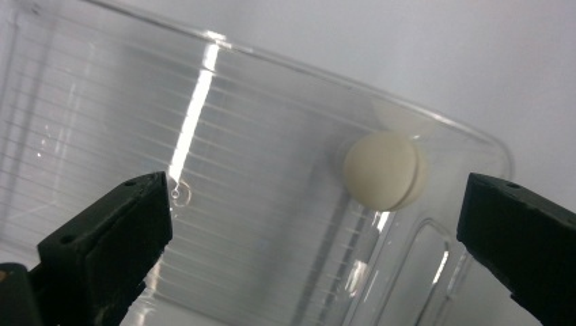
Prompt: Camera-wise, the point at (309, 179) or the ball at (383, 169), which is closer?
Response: The ball at (383, 169).

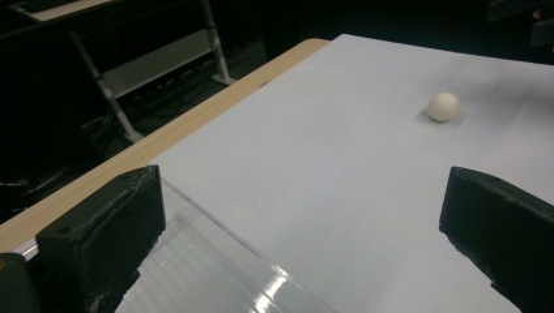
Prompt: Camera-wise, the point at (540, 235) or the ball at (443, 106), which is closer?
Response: The point at (540, 235).

